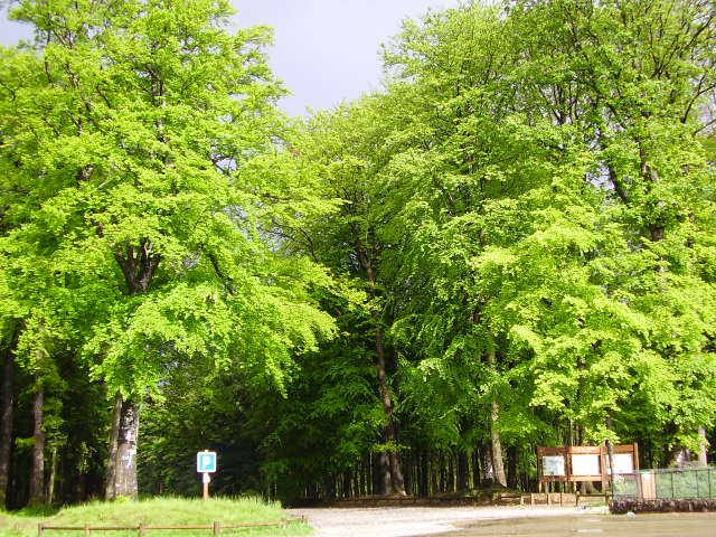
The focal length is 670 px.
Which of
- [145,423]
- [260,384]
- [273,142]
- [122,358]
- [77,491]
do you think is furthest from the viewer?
[145,423]

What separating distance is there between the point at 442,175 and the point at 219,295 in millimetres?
11402

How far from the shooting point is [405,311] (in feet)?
105

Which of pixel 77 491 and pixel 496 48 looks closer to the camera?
pixel 496 48

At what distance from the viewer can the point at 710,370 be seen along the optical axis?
73.2ft

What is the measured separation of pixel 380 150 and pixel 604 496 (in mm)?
19172

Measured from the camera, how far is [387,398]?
1366 inches

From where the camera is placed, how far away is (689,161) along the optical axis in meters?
25.0

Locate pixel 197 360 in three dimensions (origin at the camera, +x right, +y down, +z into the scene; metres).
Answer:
(-8.51, 4.89, 35.31)

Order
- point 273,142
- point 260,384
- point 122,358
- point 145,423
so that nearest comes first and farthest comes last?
point 122,358 → point 273,142 → point 260,384 → point 145,423

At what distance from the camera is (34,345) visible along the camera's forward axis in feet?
78.3

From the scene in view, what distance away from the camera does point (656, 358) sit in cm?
2217

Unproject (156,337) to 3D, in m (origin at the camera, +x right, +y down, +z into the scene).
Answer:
(-6.69, 2.28, 22.06)

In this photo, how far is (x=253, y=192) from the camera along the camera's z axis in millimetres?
26141

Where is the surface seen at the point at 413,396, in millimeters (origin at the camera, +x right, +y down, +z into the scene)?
(2455, 5680, 29547)

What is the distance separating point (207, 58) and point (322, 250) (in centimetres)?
1481

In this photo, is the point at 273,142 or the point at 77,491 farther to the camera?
the point at 77,491

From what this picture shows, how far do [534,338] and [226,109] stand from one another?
527 inches

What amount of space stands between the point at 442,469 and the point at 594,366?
30079 mm

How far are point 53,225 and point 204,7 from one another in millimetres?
9465

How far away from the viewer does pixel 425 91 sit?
32406 mm

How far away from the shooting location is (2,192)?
2580 centimetres
